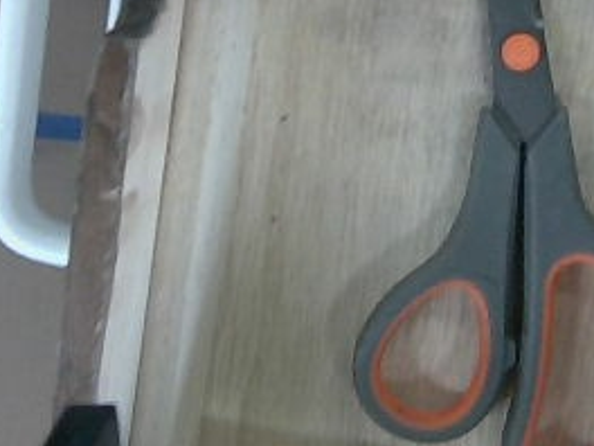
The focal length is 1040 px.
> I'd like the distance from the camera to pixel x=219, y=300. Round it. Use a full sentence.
The camera's distance to pixel x=219, y=300 comes out to 29 cm.
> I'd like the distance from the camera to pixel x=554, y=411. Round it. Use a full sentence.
The camera's distance to pixel x=554, y=411 comes out to 27 cm.
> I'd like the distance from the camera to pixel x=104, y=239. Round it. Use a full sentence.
The camera's distance to pixel x=104, y=239 comes out to 22 cm.
